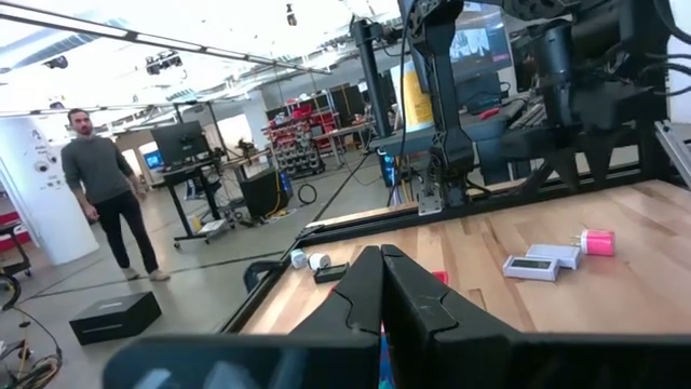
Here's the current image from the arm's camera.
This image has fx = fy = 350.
How much distance separates the camera from the point at (x=441, y=104)? Answer: 25.9 inches
How much distance separates the camera from the point at (x=588, y=220)? Answer: 22.1 inches
How much distance separates the camera from the point at (x=645, y=201)? Answer: 22.4 inches
How much distance separates the camera from the point at (x=34, y=54)? Answer: 147.3 inches
How much distance separates the camera from the point at (x=459, y=147)? Answer: 26.7 inches
How much distance separates the camera from the point at (x=85, y=188)? Answer: 124.7 inches
How far back from the lens is the point at (x=320, y=285)? Answer: 23.9 inches
Give me the direct distance from the point at (x=85, y=188) to the point at (x=34, y=54). Answer: 73.2 inches
